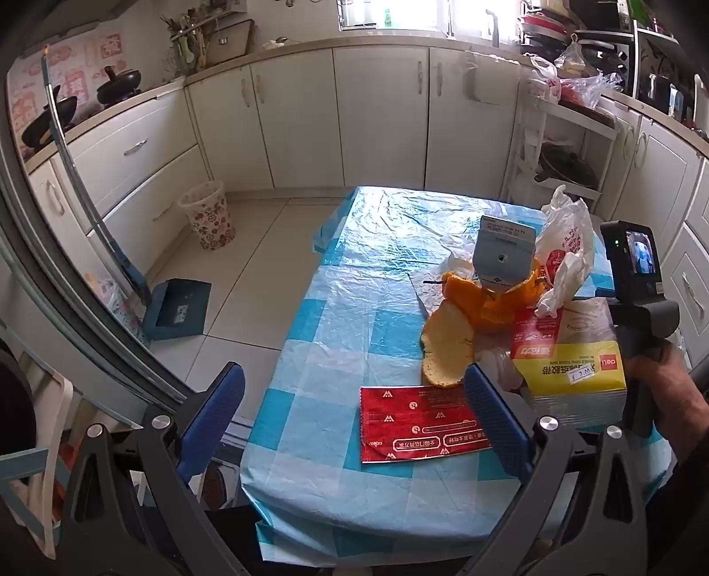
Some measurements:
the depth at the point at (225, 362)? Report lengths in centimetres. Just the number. 72.2
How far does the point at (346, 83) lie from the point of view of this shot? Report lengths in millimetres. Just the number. 853
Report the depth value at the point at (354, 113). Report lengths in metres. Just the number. 0.947
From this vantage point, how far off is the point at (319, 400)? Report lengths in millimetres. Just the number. 224
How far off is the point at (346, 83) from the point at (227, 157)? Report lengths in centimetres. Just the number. 68.2
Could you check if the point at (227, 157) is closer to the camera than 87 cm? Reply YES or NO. NO
